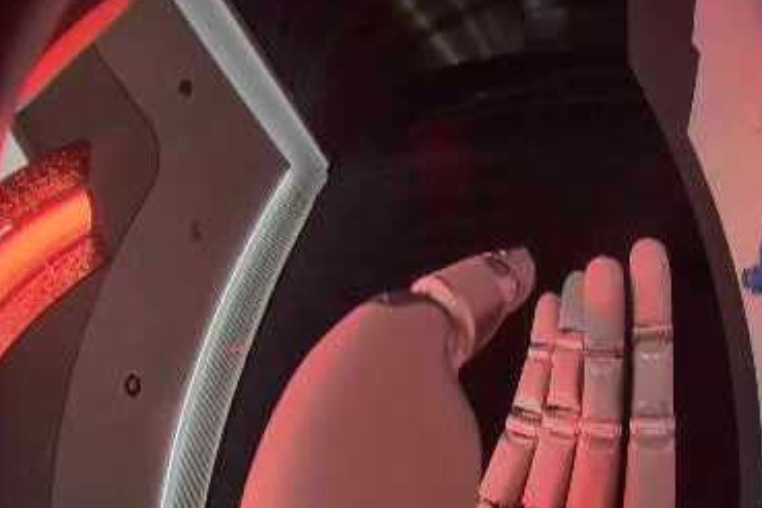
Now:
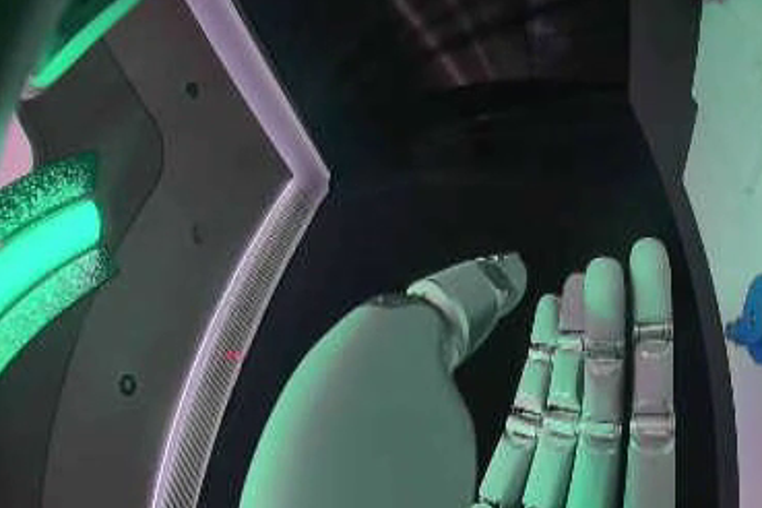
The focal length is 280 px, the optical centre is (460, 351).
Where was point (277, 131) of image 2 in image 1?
[273, 124]
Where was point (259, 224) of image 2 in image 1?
[258, 218]
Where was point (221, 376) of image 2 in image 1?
[225, 372]
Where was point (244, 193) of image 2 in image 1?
[242, 188]
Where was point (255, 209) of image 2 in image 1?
[253, 203]
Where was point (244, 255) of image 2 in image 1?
[244, 249]
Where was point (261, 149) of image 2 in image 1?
[257, 143]
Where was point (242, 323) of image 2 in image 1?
[244, 318]
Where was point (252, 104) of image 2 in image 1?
[247, 99]
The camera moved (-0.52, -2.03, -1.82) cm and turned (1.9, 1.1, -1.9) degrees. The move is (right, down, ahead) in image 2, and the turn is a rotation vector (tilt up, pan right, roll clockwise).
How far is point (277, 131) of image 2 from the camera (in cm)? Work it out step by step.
In image 1: (273, 124)
Lens distortion: too large to triangulate
Estimated depth ≈ 129.2 cm
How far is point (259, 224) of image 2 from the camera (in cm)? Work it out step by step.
In image 1: (258, 218)
Lens distortion: too large to triangulate
Estimated depth ≈ 134.2 cm
